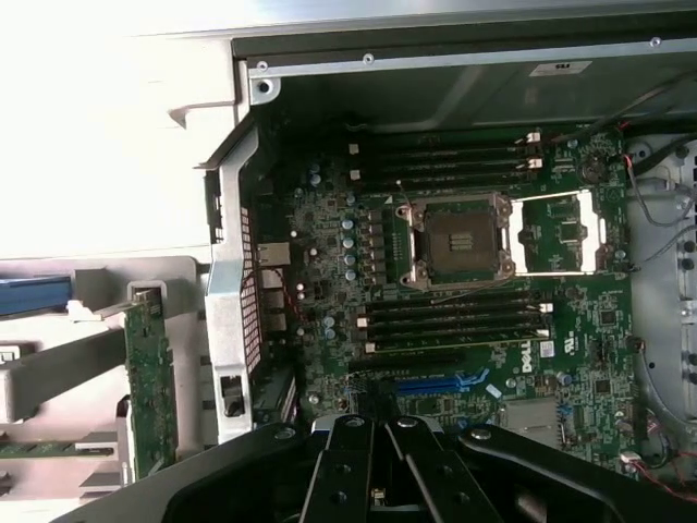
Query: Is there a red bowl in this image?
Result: nope
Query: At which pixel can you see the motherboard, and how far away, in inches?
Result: (328, 252), 14 inches
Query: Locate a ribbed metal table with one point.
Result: not visible
